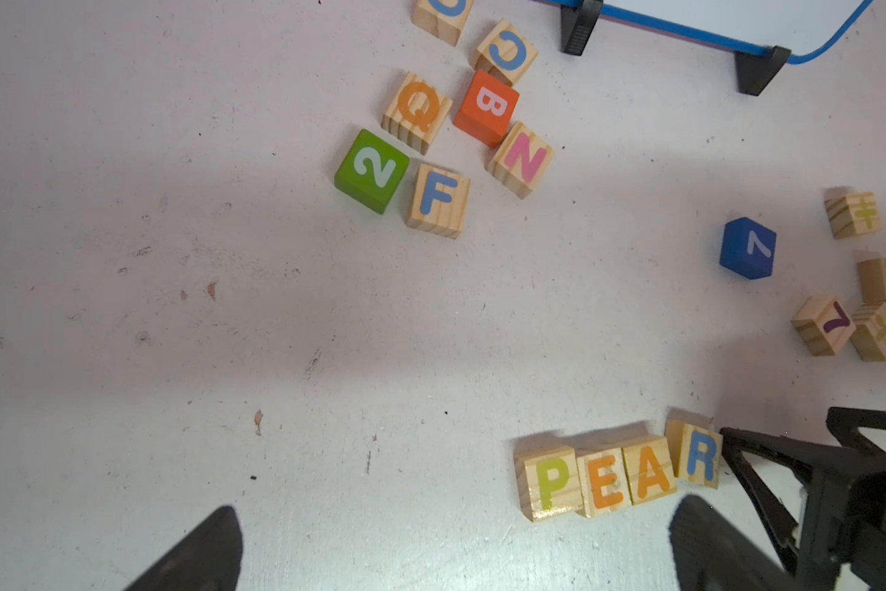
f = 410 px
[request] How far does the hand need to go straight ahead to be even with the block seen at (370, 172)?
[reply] Close to 0.158m.
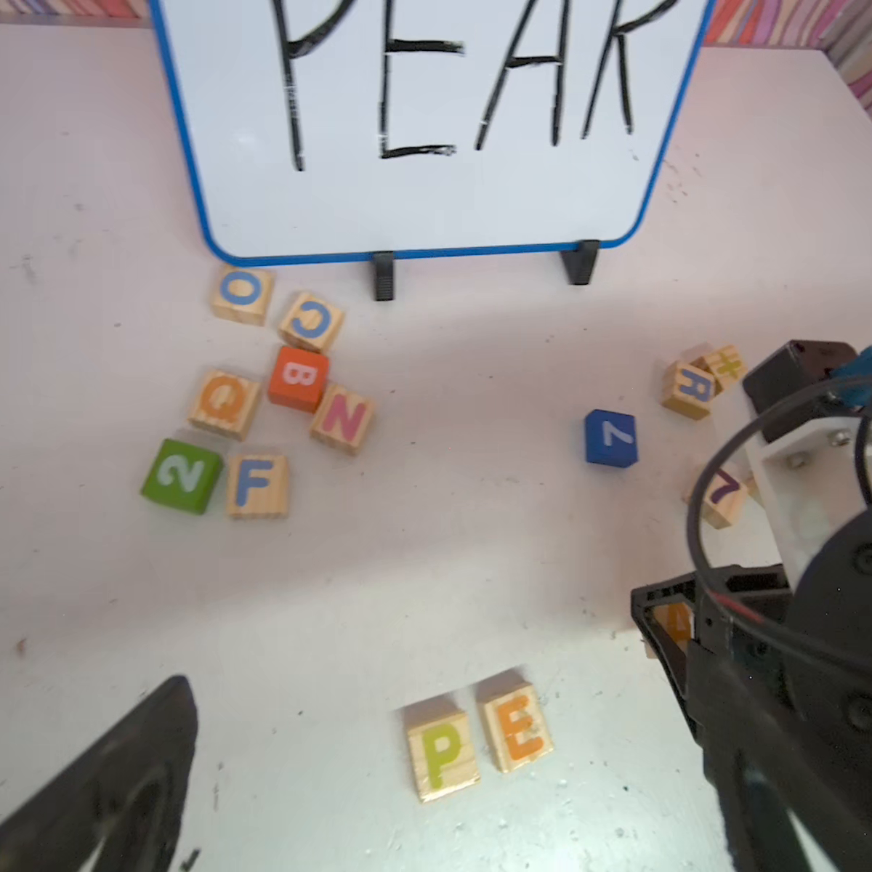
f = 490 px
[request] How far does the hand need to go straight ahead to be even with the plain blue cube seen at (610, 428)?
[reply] Close to 0.218m.
